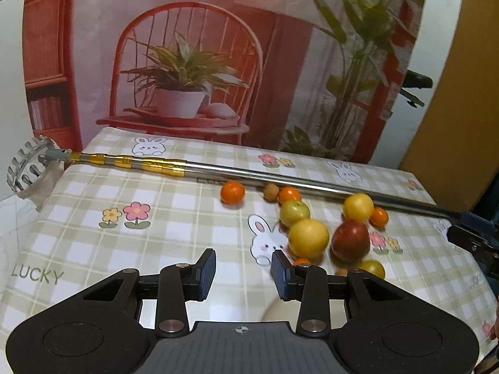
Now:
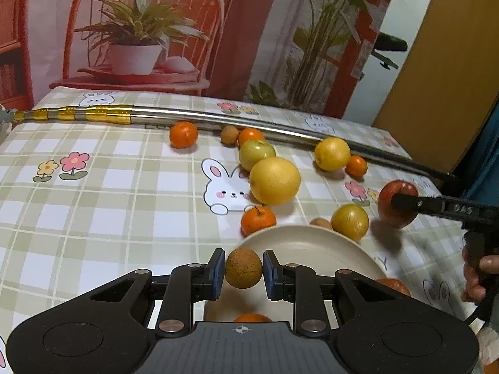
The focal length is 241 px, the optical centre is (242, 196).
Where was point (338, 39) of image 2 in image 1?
[367, 84]
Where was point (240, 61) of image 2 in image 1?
[277, 108]
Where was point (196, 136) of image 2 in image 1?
[243, 194]
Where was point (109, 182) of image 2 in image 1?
[171, 234]
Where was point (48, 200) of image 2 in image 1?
[116, 245]
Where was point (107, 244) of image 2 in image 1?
hidden
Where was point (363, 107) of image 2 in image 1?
[392, 144]
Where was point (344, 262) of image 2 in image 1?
hidden
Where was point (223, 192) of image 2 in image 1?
[266, 246]
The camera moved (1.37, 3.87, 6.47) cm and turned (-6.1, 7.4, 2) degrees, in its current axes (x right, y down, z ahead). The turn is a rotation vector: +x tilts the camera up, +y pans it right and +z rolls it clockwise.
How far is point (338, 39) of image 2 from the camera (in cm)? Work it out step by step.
In image 1: (367, 84)
Lens distortion: too large to triangulate
Depth ≈ 58.8 cm
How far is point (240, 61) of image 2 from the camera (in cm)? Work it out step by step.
In image 1: (277, 108)
Lens distortion: too large to triangulate
Depth ≈ 60.6 cm
